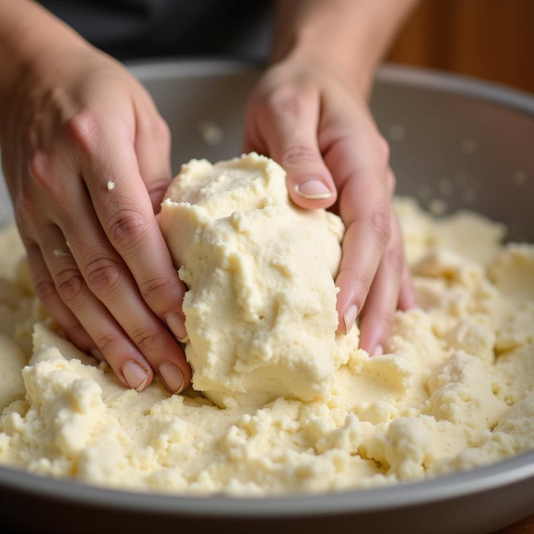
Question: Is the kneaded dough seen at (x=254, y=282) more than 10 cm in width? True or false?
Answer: false

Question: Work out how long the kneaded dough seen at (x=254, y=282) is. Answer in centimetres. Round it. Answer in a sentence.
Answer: The longest measurement of the kneaded dough seen at (x=254, y=282) is around 12 cm.

